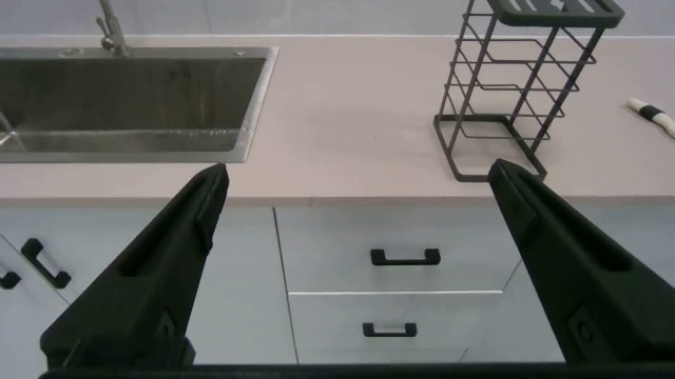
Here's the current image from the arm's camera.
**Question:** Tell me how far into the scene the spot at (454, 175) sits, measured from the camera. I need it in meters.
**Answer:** 0.427 meters

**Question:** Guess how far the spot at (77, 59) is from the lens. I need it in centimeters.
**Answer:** 70.0 centimeters

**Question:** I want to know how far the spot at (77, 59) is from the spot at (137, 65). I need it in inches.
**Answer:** 4.6 inches

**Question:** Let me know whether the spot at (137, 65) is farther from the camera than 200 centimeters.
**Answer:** nope

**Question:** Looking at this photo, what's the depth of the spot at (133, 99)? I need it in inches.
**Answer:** 29.3 inches

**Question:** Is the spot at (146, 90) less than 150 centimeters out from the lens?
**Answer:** yep

